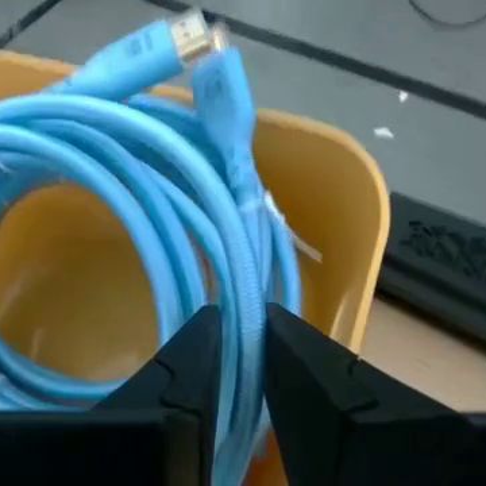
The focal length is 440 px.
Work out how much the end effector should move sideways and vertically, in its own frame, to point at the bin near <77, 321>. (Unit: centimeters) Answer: 6.5 centimeters to the left and 4.9 centimeters down.
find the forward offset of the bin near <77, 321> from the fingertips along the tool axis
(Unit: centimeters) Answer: 8.2 centimeters.
